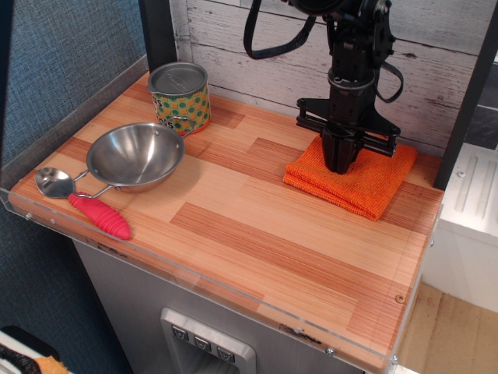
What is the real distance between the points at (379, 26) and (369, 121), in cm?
10.1
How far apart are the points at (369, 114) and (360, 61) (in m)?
0.071
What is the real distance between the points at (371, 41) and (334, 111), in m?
0.073
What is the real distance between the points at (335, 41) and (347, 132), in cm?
9.8
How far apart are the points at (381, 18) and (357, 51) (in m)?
0.033
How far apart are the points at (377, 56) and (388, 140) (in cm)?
8.6
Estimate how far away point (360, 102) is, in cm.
42.0
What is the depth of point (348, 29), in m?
0.402
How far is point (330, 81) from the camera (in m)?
0.413
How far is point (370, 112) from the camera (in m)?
0.448
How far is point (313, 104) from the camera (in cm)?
46.2
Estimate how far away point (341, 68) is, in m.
0.403
